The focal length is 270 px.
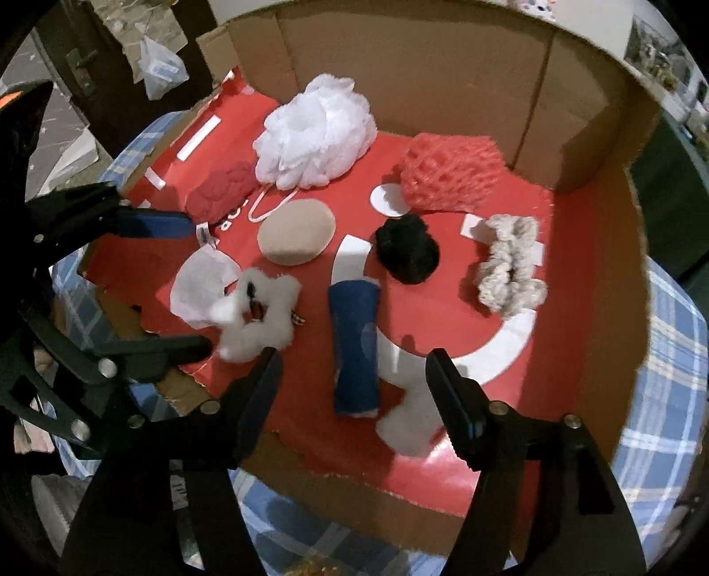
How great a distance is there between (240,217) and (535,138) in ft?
0.798

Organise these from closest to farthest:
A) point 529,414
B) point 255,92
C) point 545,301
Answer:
point 529,414
point 545,301
point 255,92

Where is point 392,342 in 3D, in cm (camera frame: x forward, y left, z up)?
(15.4, -2.3, -3.4)

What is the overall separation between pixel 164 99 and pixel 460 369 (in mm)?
1477

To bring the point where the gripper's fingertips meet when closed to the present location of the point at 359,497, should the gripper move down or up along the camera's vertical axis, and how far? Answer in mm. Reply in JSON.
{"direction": "down", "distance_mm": 69}

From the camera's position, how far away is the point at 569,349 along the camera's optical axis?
0.389 ft

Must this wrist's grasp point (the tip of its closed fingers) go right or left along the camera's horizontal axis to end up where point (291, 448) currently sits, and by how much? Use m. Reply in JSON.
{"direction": "left", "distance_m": 0.034}

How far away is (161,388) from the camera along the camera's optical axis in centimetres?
11.8

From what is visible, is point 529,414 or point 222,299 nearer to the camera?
point 529,414

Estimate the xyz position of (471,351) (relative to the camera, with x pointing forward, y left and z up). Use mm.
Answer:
(146, -70, -40)

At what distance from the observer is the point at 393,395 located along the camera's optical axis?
0.141 m

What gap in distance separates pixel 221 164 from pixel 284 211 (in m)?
0.100

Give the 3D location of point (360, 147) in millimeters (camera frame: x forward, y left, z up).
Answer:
(179, -6, 97)

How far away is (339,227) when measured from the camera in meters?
0.189

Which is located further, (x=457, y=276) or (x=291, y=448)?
(x=457, y=276)

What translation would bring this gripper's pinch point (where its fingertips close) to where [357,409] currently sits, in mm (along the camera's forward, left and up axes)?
(0, -2, -28)

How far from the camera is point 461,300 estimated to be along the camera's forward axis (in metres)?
0.159

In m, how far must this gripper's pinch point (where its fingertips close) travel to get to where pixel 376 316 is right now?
0.038

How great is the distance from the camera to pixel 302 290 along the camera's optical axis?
0.565 ft

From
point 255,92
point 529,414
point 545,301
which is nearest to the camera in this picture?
point 529,414

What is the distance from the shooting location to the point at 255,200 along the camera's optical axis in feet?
0.696

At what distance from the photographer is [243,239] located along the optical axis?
196 millimetres

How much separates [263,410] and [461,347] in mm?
113

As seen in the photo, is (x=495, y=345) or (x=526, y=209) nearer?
(x=495, y=345)

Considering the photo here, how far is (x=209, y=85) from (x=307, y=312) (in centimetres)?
154.2

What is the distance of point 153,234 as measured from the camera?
5.16 inches

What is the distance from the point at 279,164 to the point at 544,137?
199mm
